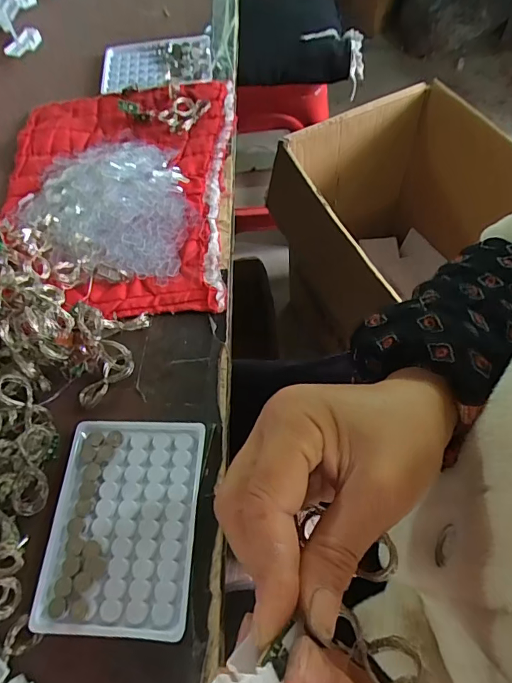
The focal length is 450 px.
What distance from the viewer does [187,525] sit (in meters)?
0.297

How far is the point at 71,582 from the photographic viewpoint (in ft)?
0.913

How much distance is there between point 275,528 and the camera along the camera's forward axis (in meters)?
0.163

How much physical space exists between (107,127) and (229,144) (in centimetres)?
14.2

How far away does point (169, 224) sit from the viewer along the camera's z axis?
421mm

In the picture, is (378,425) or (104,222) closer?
(378,425)

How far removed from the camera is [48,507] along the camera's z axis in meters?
0.317

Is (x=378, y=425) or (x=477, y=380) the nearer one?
(x=378, y=425)

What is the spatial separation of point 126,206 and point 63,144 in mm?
140

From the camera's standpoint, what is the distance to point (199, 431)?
32.6 cm

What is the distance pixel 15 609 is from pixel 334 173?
35.71 inches

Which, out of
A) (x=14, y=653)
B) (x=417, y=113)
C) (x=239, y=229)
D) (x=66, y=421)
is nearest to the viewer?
(x=14, y=653)

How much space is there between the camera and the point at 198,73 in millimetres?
537

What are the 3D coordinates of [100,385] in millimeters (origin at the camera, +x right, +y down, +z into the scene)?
(-120, 34, 347)

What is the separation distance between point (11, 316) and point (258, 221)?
3.029ft

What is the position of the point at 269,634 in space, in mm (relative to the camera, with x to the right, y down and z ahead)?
(5, 100, 154)

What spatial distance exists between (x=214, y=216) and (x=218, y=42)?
0.309 meters

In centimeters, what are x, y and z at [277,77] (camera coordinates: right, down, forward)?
(4.2, -52.7, 90.3)

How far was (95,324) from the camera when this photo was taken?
339 mm

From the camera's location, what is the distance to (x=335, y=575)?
0.551ft

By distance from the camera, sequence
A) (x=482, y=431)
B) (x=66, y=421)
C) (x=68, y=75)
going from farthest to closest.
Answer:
(x=68, y=75) → (x=66, y=421) → (x=482, y=431)

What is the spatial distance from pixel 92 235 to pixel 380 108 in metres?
0.647

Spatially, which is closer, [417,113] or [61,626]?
[61,626]
